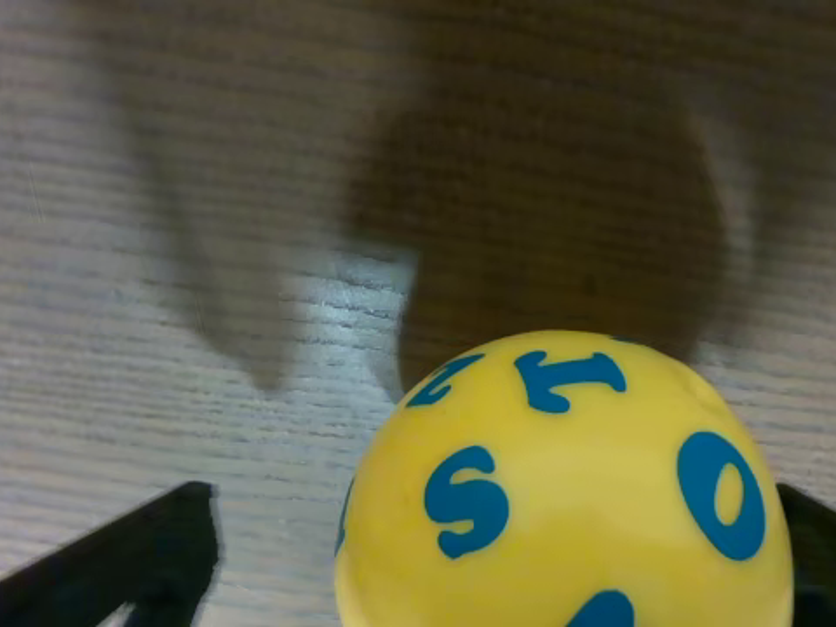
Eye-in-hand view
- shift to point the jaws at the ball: right by 1 centimetre, then up by 3 centimetres
